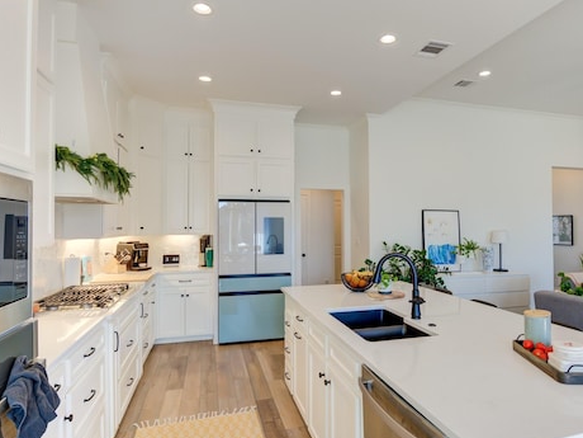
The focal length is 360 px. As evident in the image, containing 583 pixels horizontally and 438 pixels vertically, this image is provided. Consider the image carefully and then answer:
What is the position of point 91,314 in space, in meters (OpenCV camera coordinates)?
(-1.25, 0.60, 2.37)

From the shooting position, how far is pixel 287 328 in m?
3.20

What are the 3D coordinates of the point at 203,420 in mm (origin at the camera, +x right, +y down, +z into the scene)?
(-664, 1549, 2806)

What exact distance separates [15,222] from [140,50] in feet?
8.69

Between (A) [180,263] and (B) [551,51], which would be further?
(A) [180,263]

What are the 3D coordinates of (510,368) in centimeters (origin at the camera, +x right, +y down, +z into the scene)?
(85, 58, 131)

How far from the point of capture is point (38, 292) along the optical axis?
2.78 m

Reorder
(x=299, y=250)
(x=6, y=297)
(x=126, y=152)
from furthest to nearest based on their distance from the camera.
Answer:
(x=299, y=250) → (x=126, y=152) → (x=6, y=297)

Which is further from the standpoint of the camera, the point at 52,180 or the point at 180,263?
the point at 180,263

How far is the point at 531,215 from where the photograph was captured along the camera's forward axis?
5546 millimetres

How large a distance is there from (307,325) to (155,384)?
1916 millimetres

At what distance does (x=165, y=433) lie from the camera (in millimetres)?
2660

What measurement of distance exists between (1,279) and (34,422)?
48 cm

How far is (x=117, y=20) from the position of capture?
2.91 meters

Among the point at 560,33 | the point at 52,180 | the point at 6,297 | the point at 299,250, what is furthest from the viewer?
the point at 299,250

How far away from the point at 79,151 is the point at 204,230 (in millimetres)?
2543

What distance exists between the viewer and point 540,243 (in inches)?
218

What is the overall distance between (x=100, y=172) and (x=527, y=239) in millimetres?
5983

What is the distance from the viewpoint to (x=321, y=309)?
7.72 ft

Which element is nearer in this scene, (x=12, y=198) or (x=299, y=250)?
(x=12, y=198)

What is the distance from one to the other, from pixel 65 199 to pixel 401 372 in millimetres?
2738

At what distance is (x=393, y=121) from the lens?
517 cm

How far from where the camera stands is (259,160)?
4.76 meters
